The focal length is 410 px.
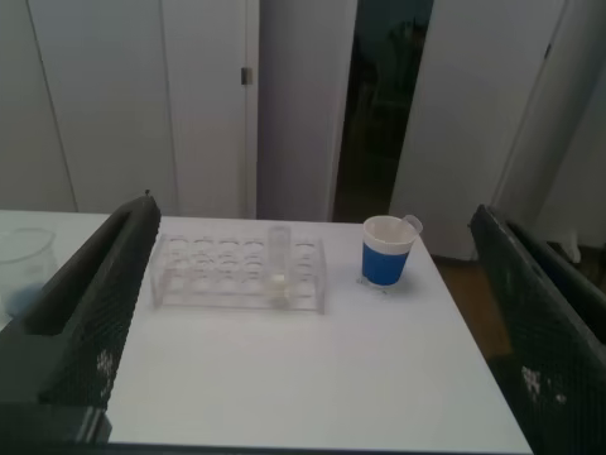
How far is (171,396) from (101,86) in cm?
118.3

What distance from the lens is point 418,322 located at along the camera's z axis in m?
0.571

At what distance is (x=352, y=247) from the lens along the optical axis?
2.353 ft

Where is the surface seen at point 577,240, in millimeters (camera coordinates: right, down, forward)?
(1294, 63, 1992)

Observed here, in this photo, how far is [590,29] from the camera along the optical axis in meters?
1.449

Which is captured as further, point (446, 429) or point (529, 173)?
point (529, 173)

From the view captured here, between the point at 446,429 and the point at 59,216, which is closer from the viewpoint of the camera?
the point at 446,429

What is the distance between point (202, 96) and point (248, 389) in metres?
0.975

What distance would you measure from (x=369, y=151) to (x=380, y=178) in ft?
0.975

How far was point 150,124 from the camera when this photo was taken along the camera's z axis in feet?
4.503

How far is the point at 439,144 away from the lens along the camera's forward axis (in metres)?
1.601

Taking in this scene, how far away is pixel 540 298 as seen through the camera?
3.62 inches

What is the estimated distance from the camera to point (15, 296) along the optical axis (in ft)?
1.612

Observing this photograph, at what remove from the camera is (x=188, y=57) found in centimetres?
118.6

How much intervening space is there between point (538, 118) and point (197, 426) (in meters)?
1.605

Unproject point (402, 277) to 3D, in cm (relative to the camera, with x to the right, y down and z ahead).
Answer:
(15.5, 7.9, 65.3)

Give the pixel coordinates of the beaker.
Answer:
(19, 264)
